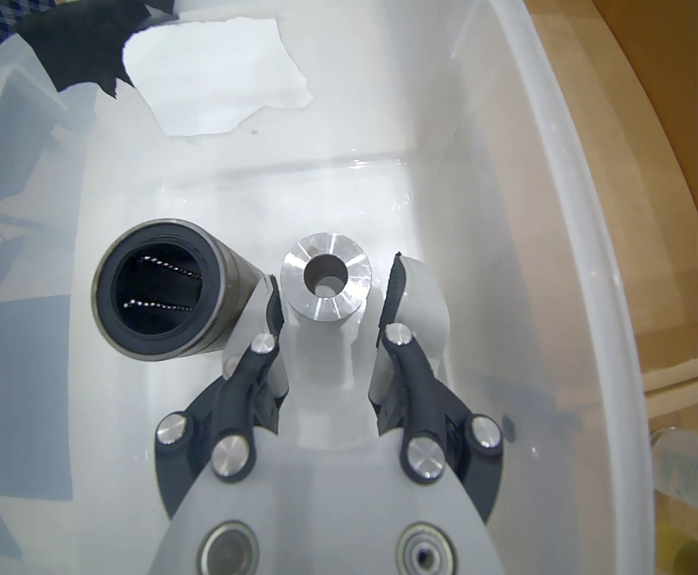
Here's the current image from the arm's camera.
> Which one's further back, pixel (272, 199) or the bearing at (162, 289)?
Pixel (272, 199).
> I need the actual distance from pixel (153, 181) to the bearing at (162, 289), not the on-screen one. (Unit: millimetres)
Around 110 mm.
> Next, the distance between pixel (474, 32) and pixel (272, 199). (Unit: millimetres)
Around 132 mm.
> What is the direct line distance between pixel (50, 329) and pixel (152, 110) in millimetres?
Around 153 mm.
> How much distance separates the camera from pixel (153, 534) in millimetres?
Around 136 mm.
